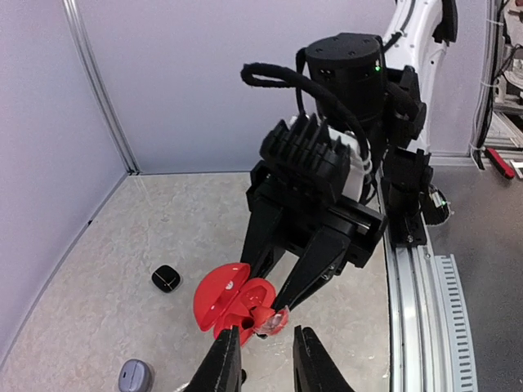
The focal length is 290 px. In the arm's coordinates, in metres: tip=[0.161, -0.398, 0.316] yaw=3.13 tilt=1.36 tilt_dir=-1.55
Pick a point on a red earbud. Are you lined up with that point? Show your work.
Red earbud: at (275, 321)
Spot straight below the gripper: below the picture
Offset right in the picture: about -0.001 m
Offset up in the picture: about 0.029 m
Picture right, in the arm's axes = (cos(yaw), sin(yaw)) = (cos(3.13), sin(3.13)) = (-1.000, 0.012)
Picture up, in the arm's axes = (-sin(yaw), cos(yaw)) = (-0.012, -1.000)
Move = offset right * picture right + offset up * picture up = -0.001 * (-1.000, 0.012) + 0.029 * (-0.012, -1.000) = (0.001, -0.029) m
New position = tip + move = (0.161, -0.398) + (0.001, -0.029) = (0.162, -0.427) m
Distance to move = sqrt(0.001^2 + (-0.029)^2) = 0.029 m
Lined up (within 0.02 m)? 0.029 >= 0.02, so no
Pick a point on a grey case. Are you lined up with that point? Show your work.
Grey case: at (135, 377)
Spot straight below the gripper: below the picture
Offset right in the picture: about -0.237 m
Offset up in the picture: about 0.060 m
Picture right, in the arm's axes = (cos(yaw), sin(yaw)) = (cos(3.13), sin(3.13)) = (-1.000, 0.012)
Picture up, in the arm's axes = (-sin(yaw), cos(yaw)) = (-0.012, -1.000)
Move = offset right * picture right + offset up * picture up = -0.237 * (-1.000, 0.012) + 0.060 * (-0.012, -1.000) = (0.236, -0.063) m
New position = tip + move = (0.161, -0.398) + (0.236, -0.063) = (0.397, -0.461) m
Distance to move = sqrt(0.236^2 + (-0.063)^2) = 0.244 m
Lined up (within 0.02 m)? 0.244 >= 0.02, so no
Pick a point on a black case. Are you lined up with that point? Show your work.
Black case: at (165, 278)
Spot straight below the gripper: below the picture
Offset right in the picture: about -0.221 m
Offset up in the picture: about 0.246 m
Picture right, in the arm's axes = (cos(yaw), sin(yaw)) = (cos(3.13), sin(3.13)) = (-1.000, 0.012)
Picture up, in the arm's axes = (-sin(yaw), cos(yaw)) = (-0.012, -1.000)
Move = offset right * picture right + offset up * picture up = -0.221 * (-1.000, 0.012) + 0.246 * (-0.012, -1.000) = (0.218, -0.249) m
New position = tip + move = (0.161, -0.398) + (0.218, -0.249) = (0.379, -0.647) m
Distance to move = sqrt(0.218^2 + (-0.249)^2) = 0.331 m
Lined up (within 0.02 m)? 0.331 >= 0.02, so no
